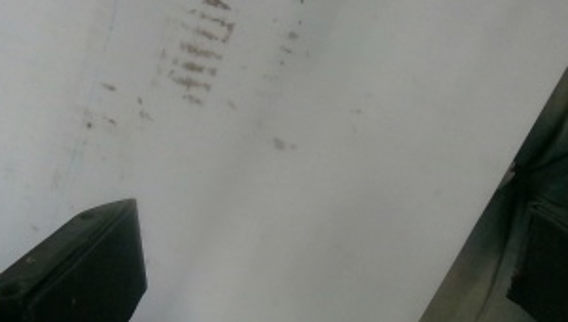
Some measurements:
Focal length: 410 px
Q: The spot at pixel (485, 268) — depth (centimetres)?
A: The spot at pixel (485, 268) sits about 45.2 cm away.
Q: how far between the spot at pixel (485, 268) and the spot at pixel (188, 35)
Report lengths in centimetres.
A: Approximately 39.4 cm.
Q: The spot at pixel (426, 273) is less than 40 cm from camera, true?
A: yes
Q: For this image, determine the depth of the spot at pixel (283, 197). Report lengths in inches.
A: The depth is 12.1 in.
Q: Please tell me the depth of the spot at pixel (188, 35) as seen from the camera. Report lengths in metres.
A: About 0.286 m from the camera.
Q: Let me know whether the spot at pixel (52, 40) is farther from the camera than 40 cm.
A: no
